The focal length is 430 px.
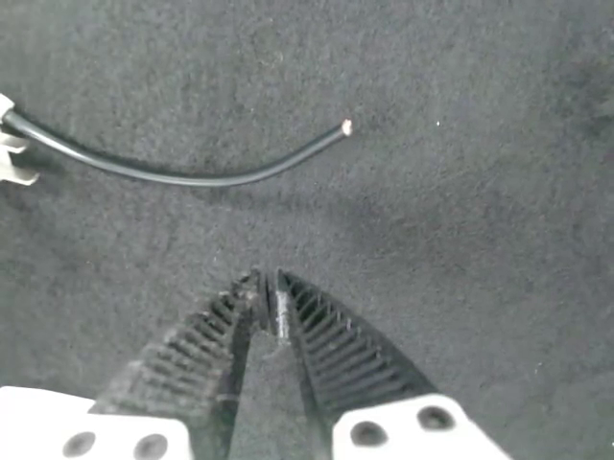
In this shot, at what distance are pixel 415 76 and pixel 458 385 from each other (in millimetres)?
119

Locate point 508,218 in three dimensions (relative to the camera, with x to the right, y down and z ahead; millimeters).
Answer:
(75, -2, 158)

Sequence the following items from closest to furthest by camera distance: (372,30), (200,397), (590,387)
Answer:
1. (200,397)
2. (372,30)
3. (590,387)

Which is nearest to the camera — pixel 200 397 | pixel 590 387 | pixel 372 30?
pixel 200 397

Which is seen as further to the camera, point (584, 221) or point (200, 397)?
point (584, 221)

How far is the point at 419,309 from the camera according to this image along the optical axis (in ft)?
0.543

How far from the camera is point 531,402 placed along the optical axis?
17.4 cm

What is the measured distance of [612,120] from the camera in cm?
15.0

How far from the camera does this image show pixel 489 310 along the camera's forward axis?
0.544 feet

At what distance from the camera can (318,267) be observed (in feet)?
0.530

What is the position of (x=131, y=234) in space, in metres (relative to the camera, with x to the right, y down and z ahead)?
(-0.062, 0.004, 0.159)

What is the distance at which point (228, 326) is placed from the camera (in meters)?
0.105

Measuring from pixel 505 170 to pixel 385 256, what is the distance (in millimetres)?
52

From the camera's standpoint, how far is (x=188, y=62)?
0.479ft

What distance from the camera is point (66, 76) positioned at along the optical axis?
0.147m

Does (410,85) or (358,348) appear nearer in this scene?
(358,348)

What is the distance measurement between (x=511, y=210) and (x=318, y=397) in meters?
0.109

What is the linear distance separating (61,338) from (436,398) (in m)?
0.146

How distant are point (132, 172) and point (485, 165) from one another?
0.407ft

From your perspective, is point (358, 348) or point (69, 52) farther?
point (69, 52)

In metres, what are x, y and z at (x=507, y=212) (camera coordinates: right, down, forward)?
(0.074, -0.004, 0.157)

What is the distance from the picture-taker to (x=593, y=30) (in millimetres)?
144
